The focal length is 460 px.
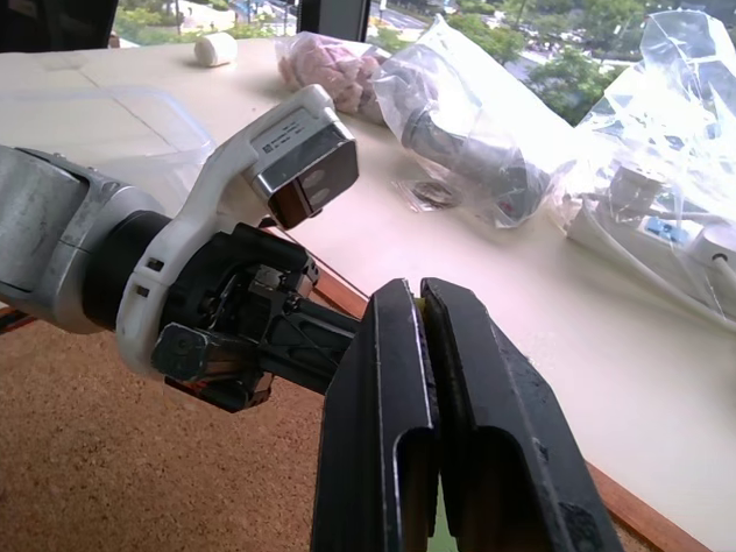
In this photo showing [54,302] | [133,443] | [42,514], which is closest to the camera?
[54,302]

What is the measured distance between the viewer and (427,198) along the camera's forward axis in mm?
466

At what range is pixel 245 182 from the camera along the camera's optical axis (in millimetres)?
156

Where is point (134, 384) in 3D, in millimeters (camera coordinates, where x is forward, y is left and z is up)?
(233, 120, -56)

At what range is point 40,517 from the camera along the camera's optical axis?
179mm

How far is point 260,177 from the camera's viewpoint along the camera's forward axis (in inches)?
6.03

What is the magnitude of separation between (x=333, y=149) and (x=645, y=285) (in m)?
0.372

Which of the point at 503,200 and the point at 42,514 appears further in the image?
the point at 503,200

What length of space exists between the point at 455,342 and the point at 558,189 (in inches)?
17.01

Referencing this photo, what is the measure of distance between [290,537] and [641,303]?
34.5 cm

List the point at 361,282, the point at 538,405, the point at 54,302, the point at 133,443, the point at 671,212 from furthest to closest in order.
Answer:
the point at 671,212, the point at 361,282, the point at 133,443, the point at 54,302, the point at 538,405

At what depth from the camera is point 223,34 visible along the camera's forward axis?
0.620 meters

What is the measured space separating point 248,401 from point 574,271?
347 mm

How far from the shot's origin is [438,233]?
42.0 cm

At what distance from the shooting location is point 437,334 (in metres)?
0.076

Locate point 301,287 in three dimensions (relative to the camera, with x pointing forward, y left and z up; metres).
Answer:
(0.156, 0.023, -0.004)

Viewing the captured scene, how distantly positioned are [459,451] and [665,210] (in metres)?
0.432

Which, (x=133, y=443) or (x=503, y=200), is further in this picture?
(x=503, y=200)

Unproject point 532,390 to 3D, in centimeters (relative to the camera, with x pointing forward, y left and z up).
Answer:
(6.5, -2.3, -1.6)

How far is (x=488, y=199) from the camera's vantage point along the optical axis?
0.438m

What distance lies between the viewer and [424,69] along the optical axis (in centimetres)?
44.3

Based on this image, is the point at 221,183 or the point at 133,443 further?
the point at 133,443

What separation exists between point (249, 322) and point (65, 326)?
65 mm
